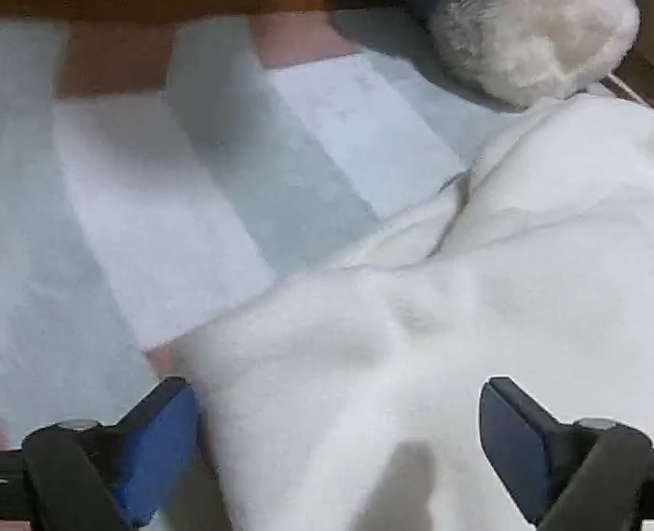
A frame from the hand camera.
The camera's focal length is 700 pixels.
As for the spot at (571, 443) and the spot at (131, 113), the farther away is the spot at (131, 113).
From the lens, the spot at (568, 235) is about 227 millimetres away.
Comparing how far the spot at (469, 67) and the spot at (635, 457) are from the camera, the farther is the spot at (469, 67).
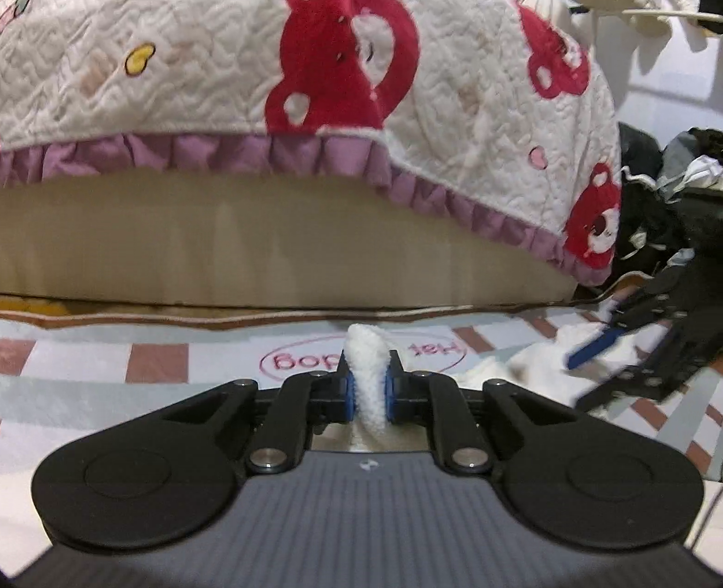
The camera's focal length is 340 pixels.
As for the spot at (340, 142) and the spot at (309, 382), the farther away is the spot at (340, 142).
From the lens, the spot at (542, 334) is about 562 millimetres away.
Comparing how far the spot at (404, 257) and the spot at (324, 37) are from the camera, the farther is the spot at (404, 257).
